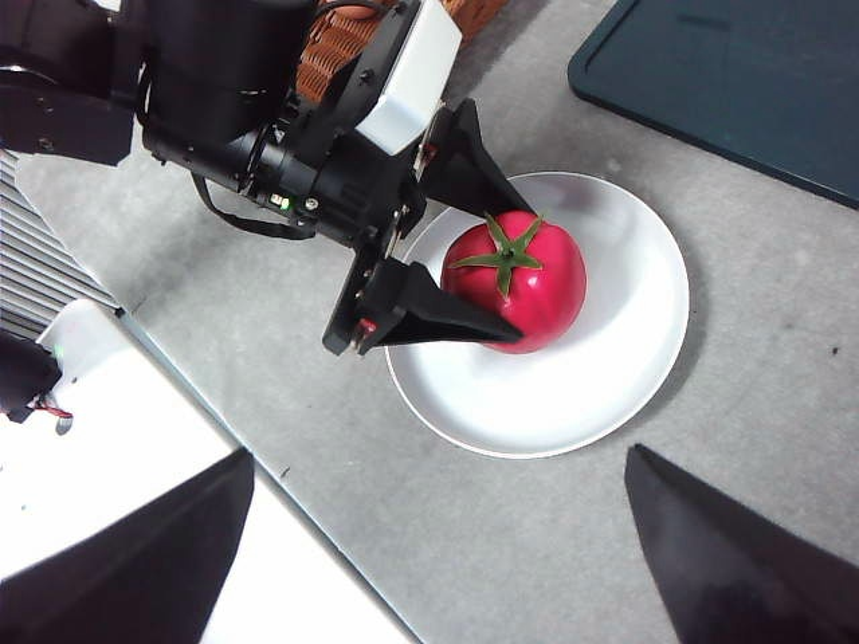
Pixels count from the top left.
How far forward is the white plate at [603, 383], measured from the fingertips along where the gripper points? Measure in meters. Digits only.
0.20
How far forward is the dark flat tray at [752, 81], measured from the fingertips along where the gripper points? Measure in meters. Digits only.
0.30
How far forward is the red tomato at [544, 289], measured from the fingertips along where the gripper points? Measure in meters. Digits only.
0.19
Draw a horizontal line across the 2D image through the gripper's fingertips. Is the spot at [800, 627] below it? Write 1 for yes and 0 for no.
1
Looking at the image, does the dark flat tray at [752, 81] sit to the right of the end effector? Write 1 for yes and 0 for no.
1
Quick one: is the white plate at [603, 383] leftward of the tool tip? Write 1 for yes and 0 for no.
0
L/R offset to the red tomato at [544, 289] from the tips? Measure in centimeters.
right by 5
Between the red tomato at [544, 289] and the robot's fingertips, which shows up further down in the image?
the robot's fingertips
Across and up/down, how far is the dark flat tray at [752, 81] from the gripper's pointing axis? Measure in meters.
right by 0.19, up by 0.07
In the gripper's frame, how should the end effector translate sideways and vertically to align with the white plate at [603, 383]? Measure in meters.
right by 0.09, down by 0.09
